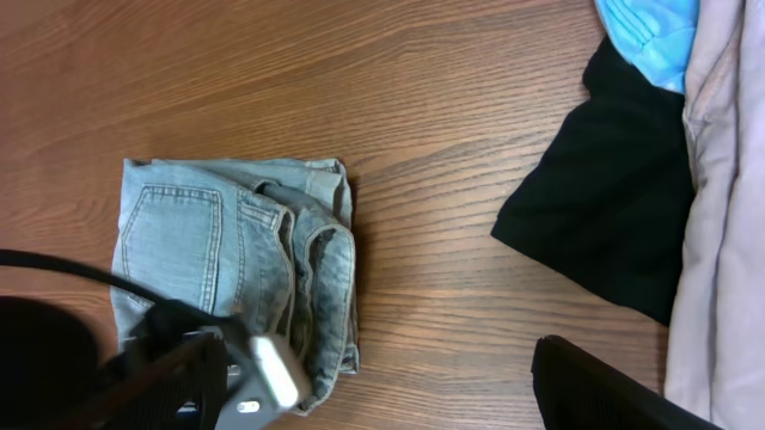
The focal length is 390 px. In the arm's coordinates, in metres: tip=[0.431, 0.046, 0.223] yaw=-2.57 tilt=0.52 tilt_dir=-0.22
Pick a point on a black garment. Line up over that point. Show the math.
Black garment: pixel (593, 214)
Going straight down, the gripper lands at: (489, 240)
Gap right in the picture ≈ 0.071 m
Gap up in the picture ≈ 0.024 m
Picture right, in the arm's axes = (cos(yaw), sin(yaw)) = (cos(-2.57), sin(-2.57)) = (-0.841, -0.541)
Picture up, in the arm's axes = (-sin(yaw), cos(yaw)) = (0.541, -0.841)
Move = gap right * picture right + gap up * picture up = 0.071 * (-0.841, -0.541) + 0.024 * (0.541, -0.841) = (-0.047, -0.059) m
New position = tip + move = (0.431, 0.046) + (-0.047, -0.059) = (0.384, -0.013) m
Distance to move = sqrt((-0.047)^2 + (-0.059)^2) = 0.075 m
Lined up before moving (within 0.02 m)? 0.075 >= 0.02, so no
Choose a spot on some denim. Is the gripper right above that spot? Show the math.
Denim: pixel (234, 239)
Going straight down, the gripper lands at: (489, 240)
Gap right in the picture ≈ -0.210 m
Gap up in the picture ≈ -0.004 m
Picture right, in the arm's axes = (cos(yaw), sin(yaw)) = (cos(-2.57), sin(-2.57)) = (-0.841, -0.541)
Picture up, in the arm's axes = (-sin(yaw), cos(yaw)) = (0.541, -0.841)
Move = gap right * picture right + gap up * picture up = -0.210 * (-0.841, -0.541) + (-0.004) * (0.541, -0.841) = (0.174, 0.117) m
New position = tip + move = (0.431, 0.046) + (0.174, 0.117) = (0.605, 0.163) m
Distance to move = sqrt(0.174^2 + 0.117^2) = 0.210 m
Lined up (within 0.02 m)? 0.210 >= 0.02, so no
